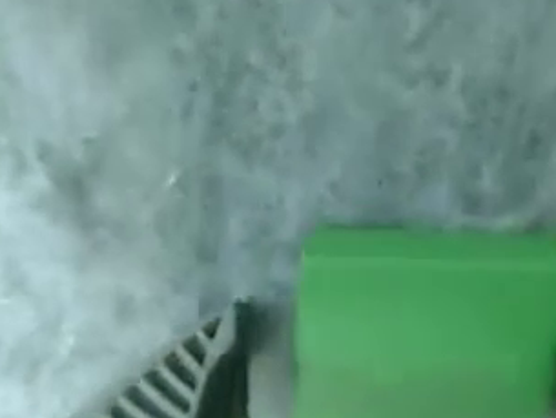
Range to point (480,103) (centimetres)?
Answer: 10.0
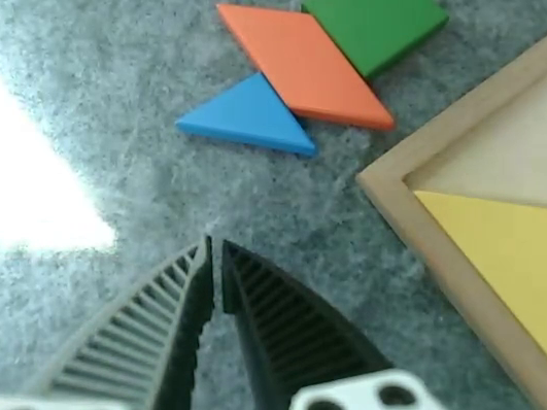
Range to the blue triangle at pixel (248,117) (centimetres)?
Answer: 13.7
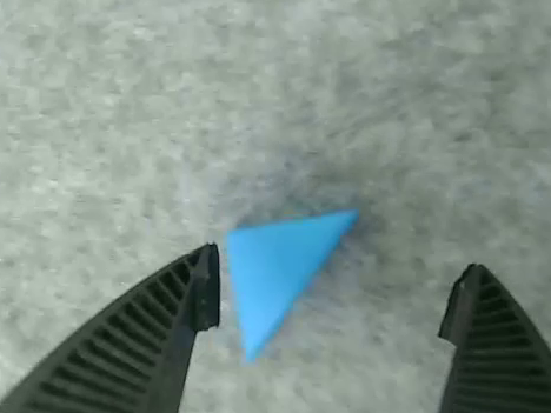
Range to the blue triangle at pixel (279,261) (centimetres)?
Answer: 13.3
